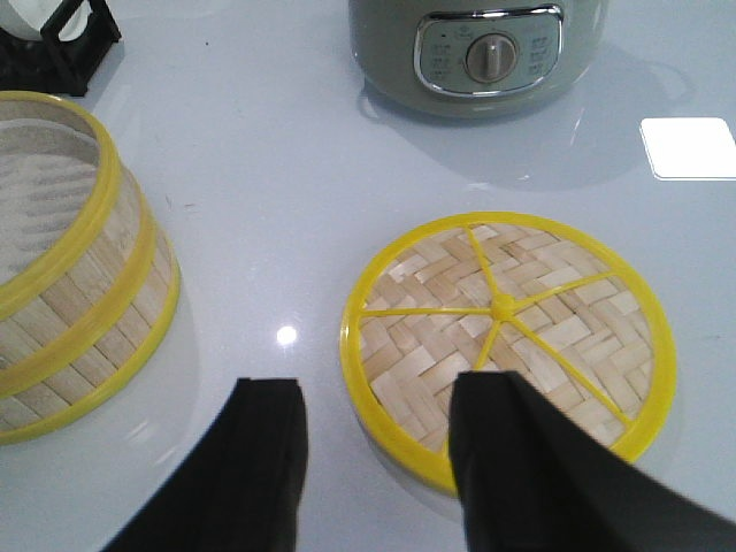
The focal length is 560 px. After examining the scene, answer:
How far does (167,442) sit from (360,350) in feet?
0.459

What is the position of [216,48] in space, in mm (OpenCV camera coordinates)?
(-169, -245, 655)

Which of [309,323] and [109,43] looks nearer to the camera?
[309,323]

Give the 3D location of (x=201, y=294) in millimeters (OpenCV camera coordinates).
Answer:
(-128, 25, 445)

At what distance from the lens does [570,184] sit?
0.488 metres

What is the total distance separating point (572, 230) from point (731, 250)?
122 millimetres

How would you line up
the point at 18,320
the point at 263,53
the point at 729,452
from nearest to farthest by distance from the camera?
the point at 18,320
the point at 729,452
the point at 263,53

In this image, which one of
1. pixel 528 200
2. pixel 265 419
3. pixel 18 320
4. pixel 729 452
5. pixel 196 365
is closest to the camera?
pixel 265 419

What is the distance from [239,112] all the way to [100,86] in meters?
0.171

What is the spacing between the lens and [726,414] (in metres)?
0.359

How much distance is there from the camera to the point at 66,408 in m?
0.377

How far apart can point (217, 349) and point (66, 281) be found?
11.8 centimetres

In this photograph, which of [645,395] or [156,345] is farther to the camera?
[156,345]

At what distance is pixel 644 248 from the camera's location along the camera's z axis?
0.441 meters

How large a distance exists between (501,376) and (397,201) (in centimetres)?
38.7

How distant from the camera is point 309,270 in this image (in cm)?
45.2

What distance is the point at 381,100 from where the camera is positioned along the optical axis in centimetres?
57.7

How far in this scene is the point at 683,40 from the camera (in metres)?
0.599

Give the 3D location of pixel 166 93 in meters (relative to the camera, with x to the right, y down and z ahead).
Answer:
(-0.212, -0.181, 0.609)

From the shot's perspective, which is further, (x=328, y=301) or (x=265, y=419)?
(x=328, y=301)

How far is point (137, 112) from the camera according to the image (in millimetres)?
594

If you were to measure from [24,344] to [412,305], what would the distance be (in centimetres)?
23.9

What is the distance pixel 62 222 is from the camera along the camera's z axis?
376 mm
